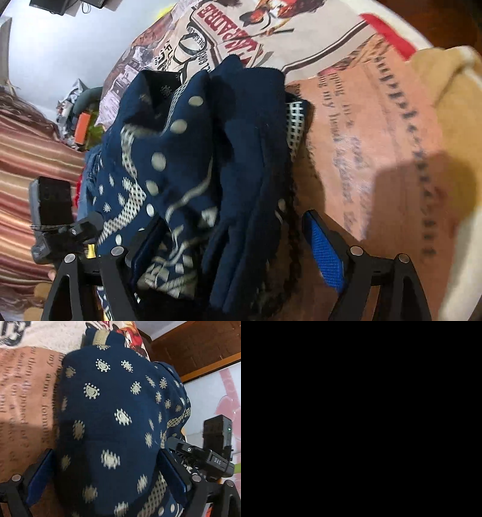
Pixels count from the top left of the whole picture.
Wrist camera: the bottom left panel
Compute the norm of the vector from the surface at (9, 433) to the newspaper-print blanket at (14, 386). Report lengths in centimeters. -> 4.2 cm or so.
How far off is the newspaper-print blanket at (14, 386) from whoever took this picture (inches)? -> 3.5 in, roughly.
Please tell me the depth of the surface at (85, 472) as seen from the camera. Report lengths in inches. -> It's 3.1 in away.
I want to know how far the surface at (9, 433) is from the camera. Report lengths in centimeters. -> Somewhere near 8.1 cm.
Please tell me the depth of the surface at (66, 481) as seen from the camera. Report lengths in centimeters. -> 8.5 cm, roughly.
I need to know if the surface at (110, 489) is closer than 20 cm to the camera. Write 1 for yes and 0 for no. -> 1
